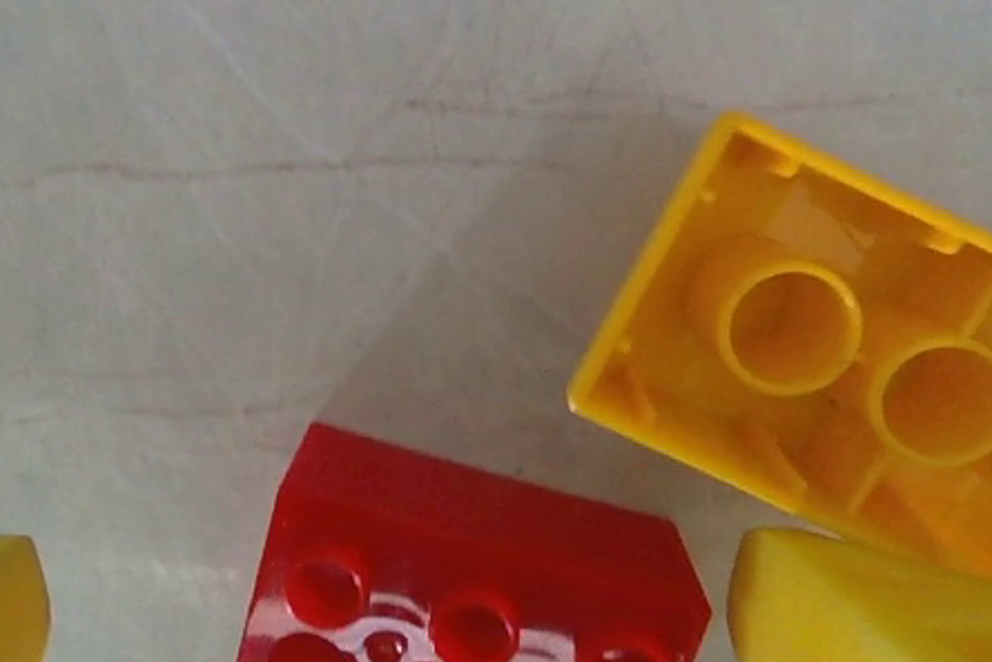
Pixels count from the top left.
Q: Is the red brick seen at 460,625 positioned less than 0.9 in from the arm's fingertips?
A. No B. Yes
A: B
